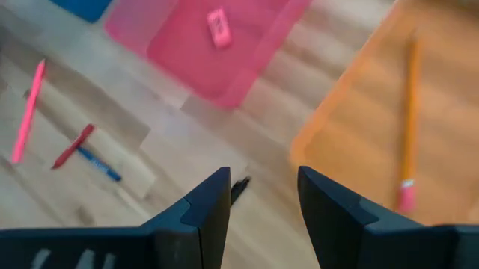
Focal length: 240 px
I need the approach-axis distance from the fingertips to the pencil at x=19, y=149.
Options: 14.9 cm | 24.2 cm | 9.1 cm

24.2 cm

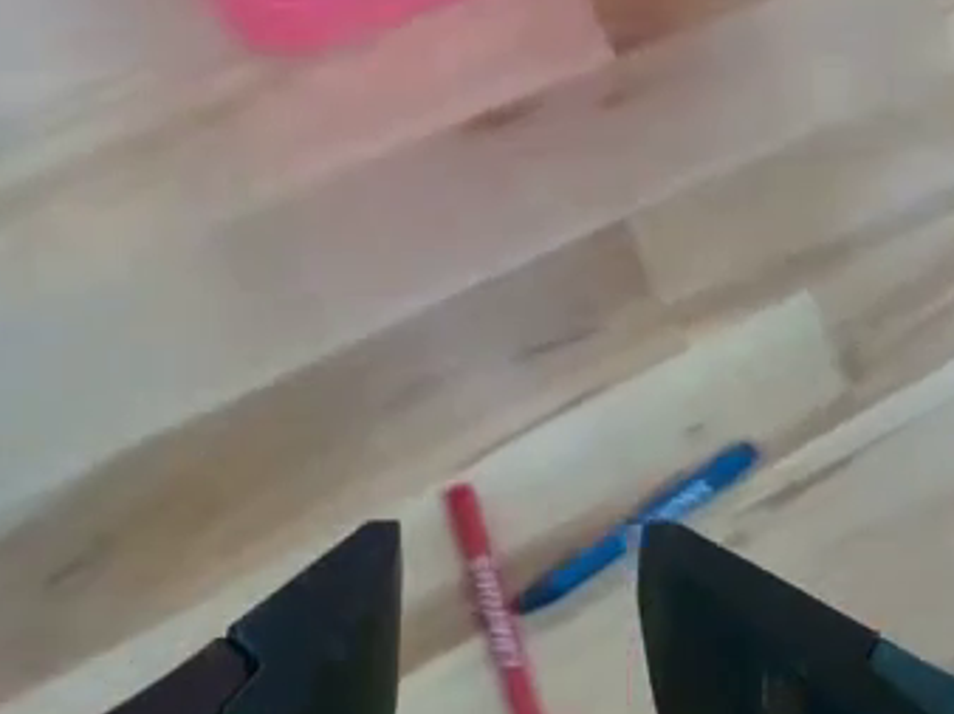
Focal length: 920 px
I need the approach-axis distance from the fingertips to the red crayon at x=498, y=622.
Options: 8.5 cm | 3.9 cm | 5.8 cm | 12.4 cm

12.4 cm

